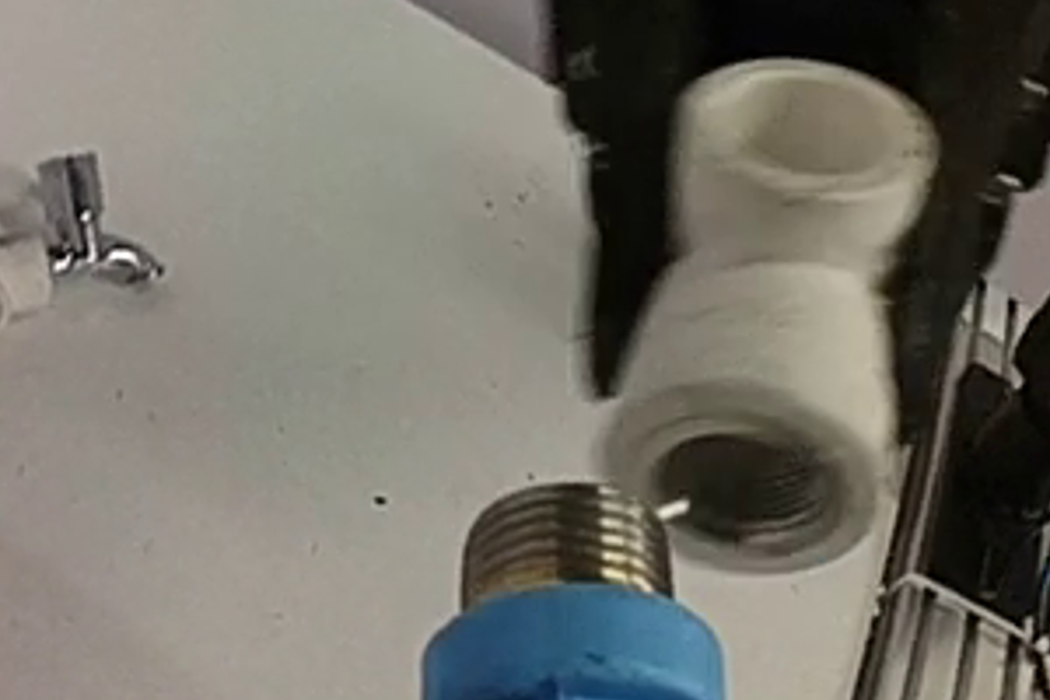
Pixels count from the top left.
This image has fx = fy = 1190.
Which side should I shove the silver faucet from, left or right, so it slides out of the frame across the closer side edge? right
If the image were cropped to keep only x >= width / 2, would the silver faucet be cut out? yes
